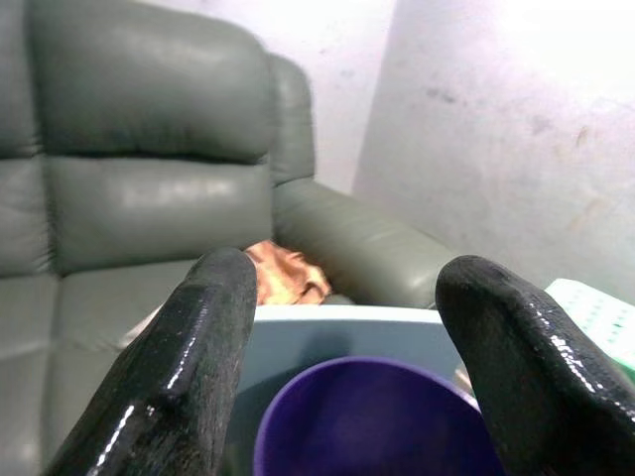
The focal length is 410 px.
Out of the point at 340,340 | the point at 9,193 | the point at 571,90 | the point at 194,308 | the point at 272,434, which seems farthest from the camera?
the point at 571,90

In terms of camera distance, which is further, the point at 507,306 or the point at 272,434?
the point at 272,434

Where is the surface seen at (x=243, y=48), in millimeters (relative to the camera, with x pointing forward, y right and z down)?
(1017, -194, -486)

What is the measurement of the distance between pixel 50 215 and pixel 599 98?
4.099ft

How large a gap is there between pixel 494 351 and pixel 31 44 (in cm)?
106.1

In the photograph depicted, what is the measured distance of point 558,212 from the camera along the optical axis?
1005 millimetres

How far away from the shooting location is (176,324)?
0.07m

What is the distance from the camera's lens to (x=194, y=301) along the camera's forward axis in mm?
70

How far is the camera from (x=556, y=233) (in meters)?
1.01

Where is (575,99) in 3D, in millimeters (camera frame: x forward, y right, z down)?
(959, 614, -337)

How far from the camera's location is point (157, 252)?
922 mm

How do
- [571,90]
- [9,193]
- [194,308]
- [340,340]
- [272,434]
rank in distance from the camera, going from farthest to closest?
[571,90], [9,193], [340,340], [272,434], [194,308]

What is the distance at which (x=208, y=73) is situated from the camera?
3.059ft

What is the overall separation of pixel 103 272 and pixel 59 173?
0.23 metres

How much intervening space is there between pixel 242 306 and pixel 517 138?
3.856ft

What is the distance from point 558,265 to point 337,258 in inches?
22.33

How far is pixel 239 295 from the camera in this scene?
8.4 centimetres

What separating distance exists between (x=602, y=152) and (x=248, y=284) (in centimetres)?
107.6

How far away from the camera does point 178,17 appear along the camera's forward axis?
0.95 m

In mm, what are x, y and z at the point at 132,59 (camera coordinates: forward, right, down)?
(863, -405, -388)

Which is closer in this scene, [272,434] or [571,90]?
[272,434]

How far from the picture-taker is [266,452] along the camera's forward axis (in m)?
0.39
